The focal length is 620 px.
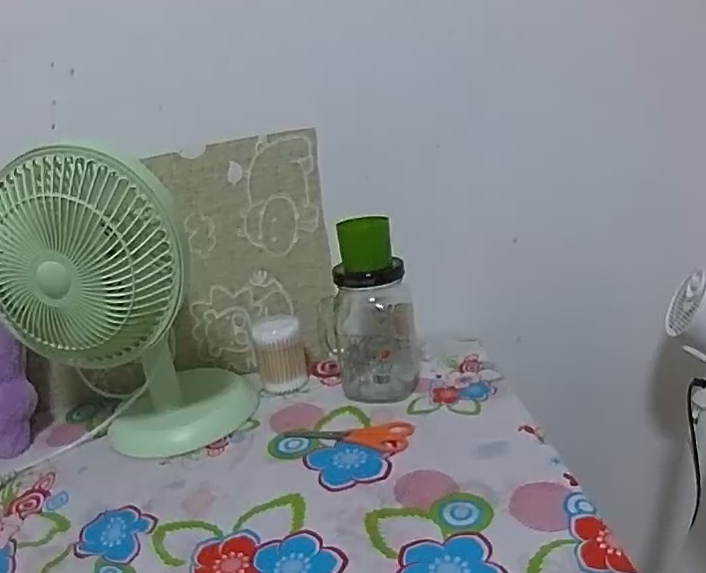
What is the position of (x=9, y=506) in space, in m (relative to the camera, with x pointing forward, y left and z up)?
(0.528, 0.356, -0.203)

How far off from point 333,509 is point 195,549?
0.116 m

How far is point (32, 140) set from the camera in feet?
2.135

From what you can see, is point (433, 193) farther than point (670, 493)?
No

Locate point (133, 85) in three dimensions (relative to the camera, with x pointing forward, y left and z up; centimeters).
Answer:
(65.0, 24.7, 24.2)

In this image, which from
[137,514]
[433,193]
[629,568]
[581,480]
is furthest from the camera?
[581,480]

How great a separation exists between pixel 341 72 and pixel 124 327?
1.208ft

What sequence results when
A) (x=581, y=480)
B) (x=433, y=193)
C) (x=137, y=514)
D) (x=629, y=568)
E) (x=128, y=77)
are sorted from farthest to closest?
1. (x=581, y=480)
2. (x=433, y=193)
3. (x=128, y=77)
4. (x=137, y=514)
5. (x=629, y=568)

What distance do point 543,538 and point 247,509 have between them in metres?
0.241

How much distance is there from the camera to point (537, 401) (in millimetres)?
814

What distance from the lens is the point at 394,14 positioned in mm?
655

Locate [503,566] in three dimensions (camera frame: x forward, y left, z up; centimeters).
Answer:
(37.8, -10.3, -18.8)

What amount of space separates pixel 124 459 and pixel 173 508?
122 millimetres

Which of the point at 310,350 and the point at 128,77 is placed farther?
the point at 310,350

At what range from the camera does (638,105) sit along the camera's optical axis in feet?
2.318

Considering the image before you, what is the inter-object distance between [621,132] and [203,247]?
1.743 ft

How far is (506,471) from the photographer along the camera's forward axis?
48.4 centimetres

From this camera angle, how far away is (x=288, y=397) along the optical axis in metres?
0.670

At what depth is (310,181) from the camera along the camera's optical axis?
2.316 feet

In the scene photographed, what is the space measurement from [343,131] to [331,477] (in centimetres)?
39.0

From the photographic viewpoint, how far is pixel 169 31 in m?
0.636

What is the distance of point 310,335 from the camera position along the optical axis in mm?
755
